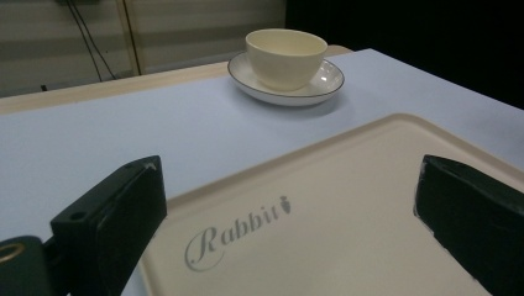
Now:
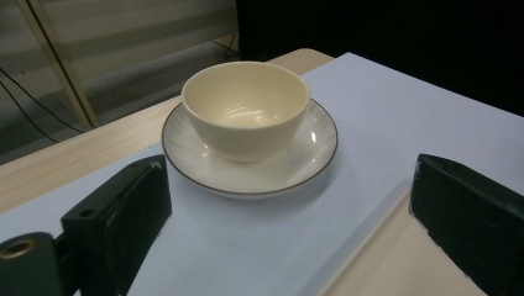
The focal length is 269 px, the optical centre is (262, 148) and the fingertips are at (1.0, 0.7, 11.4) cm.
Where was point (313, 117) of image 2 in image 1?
[327, 70]
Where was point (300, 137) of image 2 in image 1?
[317, 82]
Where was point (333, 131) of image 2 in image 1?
[340, 77]
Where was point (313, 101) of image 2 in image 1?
[328, 62]
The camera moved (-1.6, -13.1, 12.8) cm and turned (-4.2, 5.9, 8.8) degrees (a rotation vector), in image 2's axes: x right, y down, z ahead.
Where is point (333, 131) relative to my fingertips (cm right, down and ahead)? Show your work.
Same point in image 1: (340, 77)
Lens distortion: small
Corrected for the turn = (340, 77) rotated by (4.2, -5.9, -8.8) degrees = (299, 48)
Disparity in y = 48 - 131 = -83 px
Pixels from centre = 48 - 148 = -100 px
Depth = (focal length * move down - pixels from centre * move ahead) / disparity = (269 * (-13.1) - (-100) * 12.8) / (-83) = (-3523.9 - (-1280)) / (-83) = -2243.9 / (-83) = 27.0 cm
Right of the camera = (x - centre x) * depth / focal length = (333 - 262) * 27.0 / 269 = 7.1 cm
Down from the camera = (y - centre y) * depth / focal length = (131 - 148) * 27.0 / 269 = -1.7 cm
From the fingertips = (right, down, depth) - fingertips = (7.1, -1.7, 27.0) - (1.0, 0.7, 11.4) = (6.1, -2.4, 15.6) cm
Would the fingertips close on that exact spot? no
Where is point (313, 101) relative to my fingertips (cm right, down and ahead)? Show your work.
Same point in image 1: (328, 62)
Lens distortion: small
Corrected for the turn = (328, 62) rotated by (4.2, -5.9, -8.8) degrees = (285, 34)
Disparity in y = 34 - 101 = -67 px
Pixels from centre = 34 - 148 = -114 px
Depth = (focal length * move down - pixels from centre * move ahead) / disparity = (269 * (-13.1) - (-114) * 12.8) / (-67) = (-3523.9 - (-1459.2)) / (-67) = -2064.7 / (-67) = 30.8 cm
Right of the camera = (x - centre x) * depth / focal length = (313 - 262) * 30.8 / 269 = 5.8 cm
Down from the camera = (y - centre y) * depth / focal length = (101 - 148) * 30.8 / 269 = -5.4 cm
From the fingertips = (right, down, depth) - fingertips = (5.8, -5.4, 30.8) - (1.0, 0.7, 11.4) = (4.8, -6.1, 19.4) cm
Would the fingertips close on that exact spot? no
